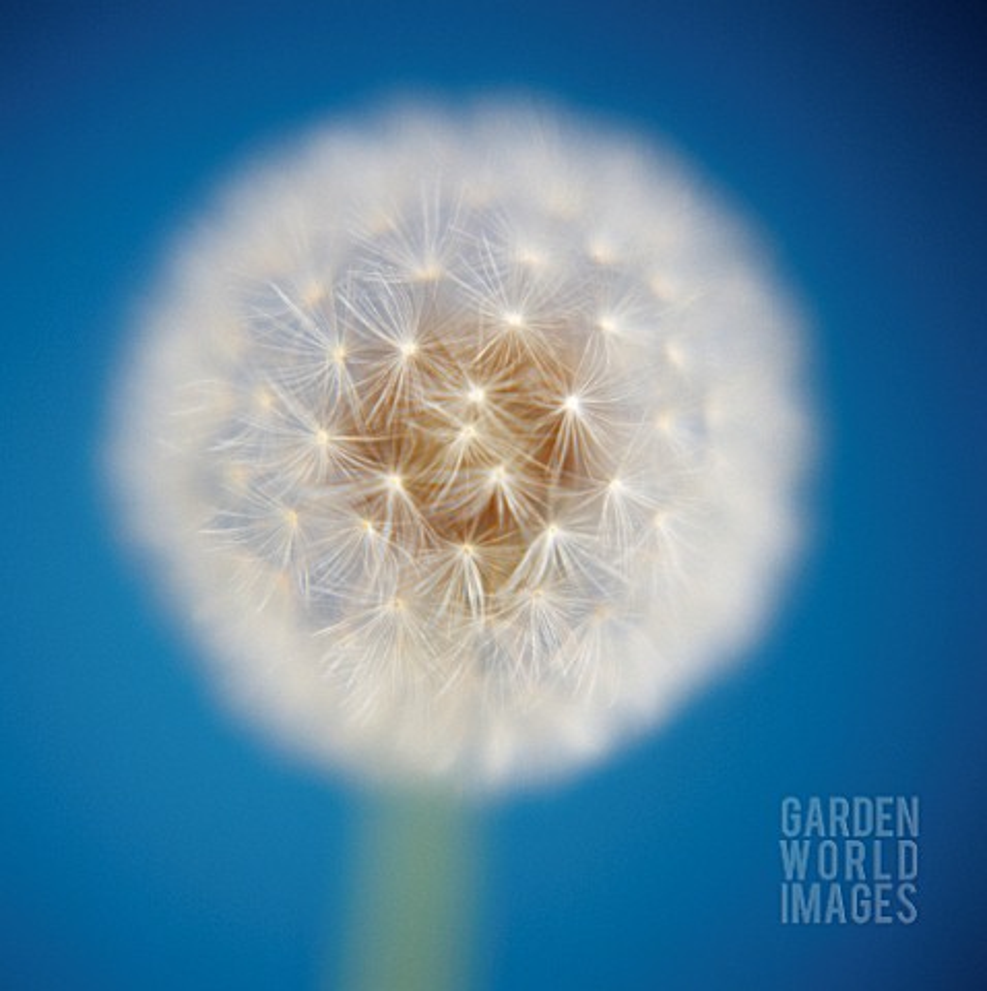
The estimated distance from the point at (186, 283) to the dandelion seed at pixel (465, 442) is 1 inch.
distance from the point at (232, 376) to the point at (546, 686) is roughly 1 inch
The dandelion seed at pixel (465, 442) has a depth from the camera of 3 inches.
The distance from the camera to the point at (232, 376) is 3 inches.
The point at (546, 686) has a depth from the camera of 3 inches.
